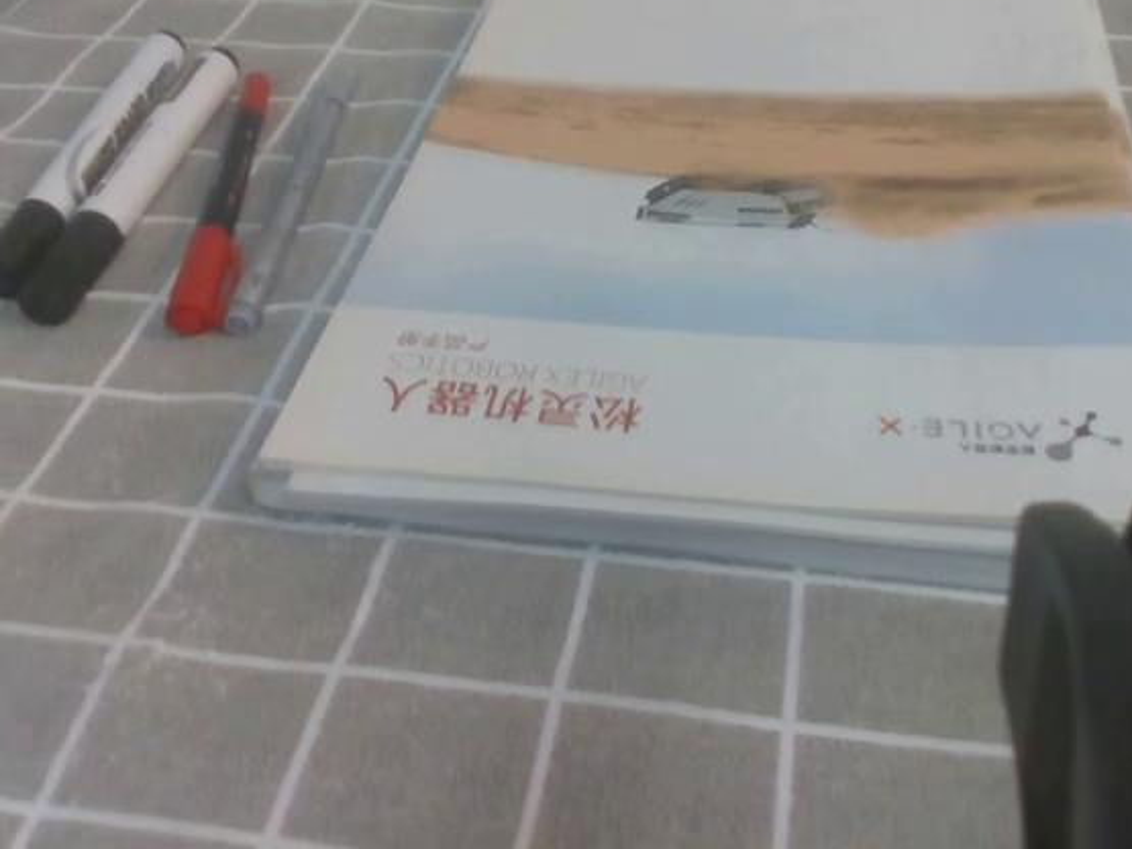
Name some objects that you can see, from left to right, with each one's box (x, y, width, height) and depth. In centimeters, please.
- red marker: [165, 71, 106, 264], 35.6 cm
- gray pen: [224, 67, 133, 270], 36.3 cm

